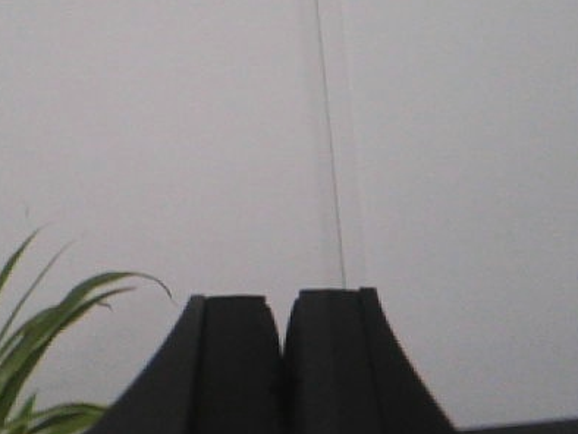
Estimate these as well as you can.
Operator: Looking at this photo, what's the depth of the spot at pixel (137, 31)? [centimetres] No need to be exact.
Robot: 82 centimetres or so.
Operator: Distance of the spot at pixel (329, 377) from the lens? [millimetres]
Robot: 95 millimetres from the camera.
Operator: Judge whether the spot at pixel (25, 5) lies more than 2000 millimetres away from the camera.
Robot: no
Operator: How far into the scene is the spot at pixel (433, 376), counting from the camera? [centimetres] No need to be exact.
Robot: 91 centimetres, roughly.
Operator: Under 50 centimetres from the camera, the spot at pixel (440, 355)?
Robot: no
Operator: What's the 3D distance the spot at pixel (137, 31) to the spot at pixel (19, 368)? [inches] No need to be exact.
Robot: Best guess: 16 inches.
